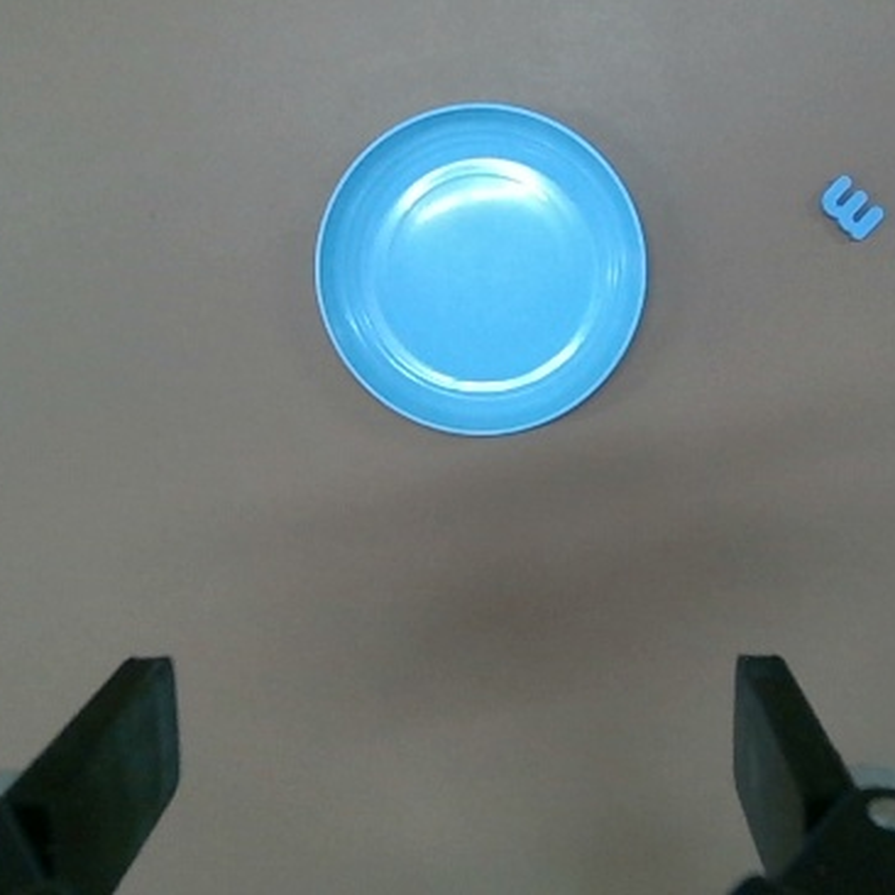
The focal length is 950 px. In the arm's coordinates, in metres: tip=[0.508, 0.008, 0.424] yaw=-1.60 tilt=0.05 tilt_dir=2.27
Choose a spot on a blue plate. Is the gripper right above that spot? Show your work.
Blue plate: pixel (480, 253)
Where the gripper would land: (530, 334)
Error right in the picture ≈ -0.030 m
Error up in the picture ≈ 0.050 m
Picture right, in the arm's axes = (cos(yaw), sin(yaw)) = (cos(-1.60), sin(-1.60)) = (-0.029, -1.000)
Picture up, in the arm's axes = (-sin(yaw), cos(yaw)) = (1.000, -0.029)
Move = error right × picture right + error up × picture up = -0.030 × (-0.029, -1.000) + 0.050 × (1.000, -0.029) = (0.051, 0.029) m
Goal = tip + move = (0.508, 0.008) + (0.051, 0.029) = (0.559, 0.037) m
Distance to move = √(0.051² + 0.029²) = 0.059 m
Lined up (within 0.02 m)? 0.059 ≥ 0.02, so no
